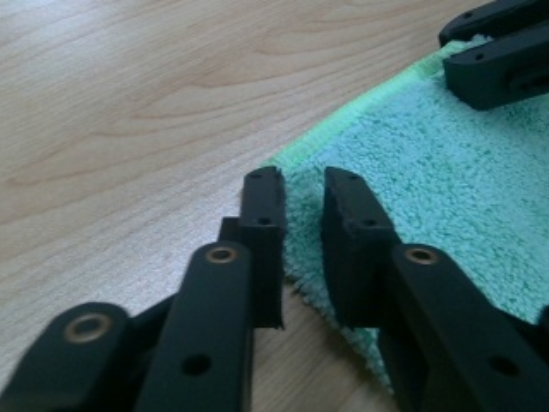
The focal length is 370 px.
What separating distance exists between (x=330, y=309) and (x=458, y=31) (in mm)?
115

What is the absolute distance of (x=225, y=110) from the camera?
0.127 metres

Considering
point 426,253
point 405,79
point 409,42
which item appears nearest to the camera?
point 426,253

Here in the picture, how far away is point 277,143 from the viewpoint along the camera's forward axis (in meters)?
0.125

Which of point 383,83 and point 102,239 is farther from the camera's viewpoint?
point 383,83

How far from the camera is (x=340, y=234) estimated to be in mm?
82

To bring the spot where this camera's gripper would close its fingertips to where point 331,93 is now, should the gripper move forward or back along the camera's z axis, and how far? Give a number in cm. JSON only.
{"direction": "forward", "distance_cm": 2.7}

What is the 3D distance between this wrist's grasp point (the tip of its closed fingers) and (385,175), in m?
0.026

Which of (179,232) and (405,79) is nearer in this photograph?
(179,232)

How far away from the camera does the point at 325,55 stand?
0.146m

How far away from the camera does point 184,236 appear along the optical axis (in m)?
0.107

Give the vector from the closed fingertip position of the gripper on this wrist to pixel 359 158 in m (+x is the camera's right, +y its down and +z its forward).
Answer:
(0.016, -0.016, 0.002)

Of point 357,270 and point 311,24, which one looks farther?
point 311,24

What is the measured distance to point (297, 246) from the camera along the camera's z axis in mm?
98

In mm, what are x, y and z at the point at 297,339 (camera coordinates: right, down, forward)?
(6, 36, 101)

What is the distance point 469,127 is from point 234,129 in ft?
0.268

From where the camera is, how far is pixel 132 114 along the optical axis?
12.0 centimetres

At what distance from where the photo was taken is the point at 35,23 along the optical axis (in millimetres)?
128

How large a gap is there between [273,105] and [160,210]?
0.054m

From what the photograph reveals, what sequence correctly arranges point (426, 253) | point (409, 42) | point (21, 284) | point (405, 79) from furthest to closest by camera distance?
point (409, 42)
point (405, 79)
point (21, 284)
point (426, 253)

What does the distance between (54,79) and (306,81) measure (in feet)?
0.281

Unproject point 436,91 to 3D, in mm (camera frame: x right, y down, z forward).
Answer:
(59, -41, 134)

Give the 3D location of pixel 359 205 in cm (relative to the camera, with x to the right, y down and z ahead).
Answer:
(1.9, 0.0, 8.3)

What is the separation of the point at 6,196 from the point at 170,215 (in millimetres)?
45

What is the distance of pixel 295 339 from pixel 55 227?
2.84 inches

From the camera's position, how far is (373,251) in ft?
0.246

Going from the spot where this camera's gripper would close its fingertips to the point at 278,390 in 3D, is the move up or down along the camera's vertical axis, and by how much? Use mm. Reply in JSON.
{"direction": "down", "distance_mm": 45}
